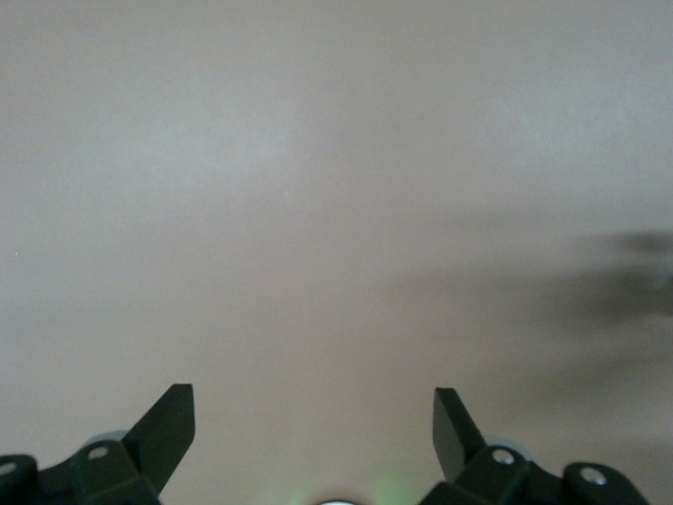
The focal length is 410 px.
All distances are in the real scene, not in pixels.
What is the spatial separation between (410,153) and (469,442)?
1.668 feet

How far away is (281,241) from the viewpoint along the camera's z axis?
0.608 meters

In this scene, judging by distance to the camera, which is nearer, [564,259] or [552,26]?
[552,26]

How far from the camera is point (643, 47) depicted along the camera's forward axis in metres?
0.543

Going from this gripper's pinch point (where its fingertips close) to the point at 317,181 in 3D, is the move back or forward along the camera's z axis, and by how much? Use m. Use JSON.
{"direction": "forward", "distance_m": 0.426}

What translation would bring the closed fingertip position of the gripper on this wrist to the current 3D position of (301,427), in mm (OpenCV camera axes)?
(-53, 216, 499)

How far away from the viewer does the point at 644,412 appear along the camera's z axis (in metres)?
0.640

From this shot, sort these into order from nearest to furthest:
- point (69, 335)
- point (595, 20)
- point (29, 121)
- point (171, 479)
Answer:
point (595, 20)
point (29, 121)
point (69, 335)
point (171, 479)

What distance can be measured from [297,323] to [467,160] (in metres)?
0.349

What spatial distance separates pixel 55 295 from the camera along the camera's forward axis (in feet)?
2.079

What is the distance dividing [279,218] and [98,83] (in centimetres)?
31.7

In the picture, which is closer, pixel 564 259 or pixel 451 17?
pixel 451 17

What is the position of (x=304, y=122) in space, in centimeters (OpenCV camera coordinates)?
(-5.0, -19.0, 57.5)

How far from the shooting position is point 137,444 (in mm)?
114

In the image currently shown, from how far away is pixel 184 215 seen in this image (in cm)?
60.5

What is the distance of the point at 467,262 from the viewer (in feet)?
1.986

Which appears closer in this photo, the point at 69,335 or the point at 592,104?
the point at 592,104

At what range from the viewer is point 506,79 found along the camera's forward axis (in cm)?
55.6

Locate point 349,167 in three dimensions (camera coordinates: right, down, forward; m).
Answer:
(0.014, -0.128, 0.585)

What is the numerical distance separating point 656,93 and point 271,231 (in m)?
0.569

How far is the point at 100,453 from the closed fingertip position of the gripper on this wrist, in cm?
8.1

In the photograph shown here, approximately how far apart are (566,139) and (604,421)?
1.466 feet

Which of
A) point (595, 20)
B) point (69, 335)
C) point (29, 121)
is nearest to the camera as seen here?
point (595, 20)

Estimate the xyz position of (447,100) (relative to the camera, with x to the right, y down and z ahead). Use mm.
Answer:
(149, -217, 564)

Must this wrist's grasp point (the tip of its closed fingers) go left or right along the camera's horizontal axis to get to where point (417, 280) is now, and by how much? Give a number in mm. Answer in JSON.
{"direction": "right", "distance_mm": 128}

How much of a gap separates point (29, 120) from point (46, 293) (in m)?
0.259

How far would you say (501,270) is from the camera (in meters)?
0.606
